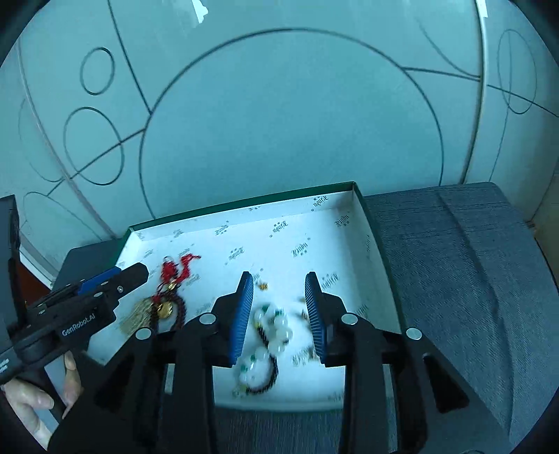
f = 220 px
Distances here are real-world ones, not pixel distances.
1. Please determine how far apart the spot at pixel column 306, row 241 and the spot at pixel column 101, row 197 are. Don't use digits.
thirty-eight centimetres
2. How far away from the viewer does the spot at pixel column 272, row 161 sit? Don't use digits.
twenty-seven centimetres
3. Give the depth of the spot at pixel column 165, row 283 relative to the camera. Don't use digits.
twenty-two centimetres
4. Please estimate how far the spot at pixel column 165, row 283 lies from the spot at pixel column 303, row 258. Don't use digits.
sixteen centimetres
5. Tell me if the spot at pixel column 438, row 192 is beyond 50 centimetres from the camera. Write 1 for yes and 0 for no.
0
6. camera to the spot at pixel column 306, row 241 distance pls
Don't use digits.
twenty-three centimetres
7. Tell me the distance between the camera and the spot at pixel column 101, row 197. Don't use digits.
thirty centimetres
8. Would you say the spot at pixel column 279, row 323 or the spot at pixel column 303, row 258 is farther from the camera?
the spot at pixel column 303, row 258
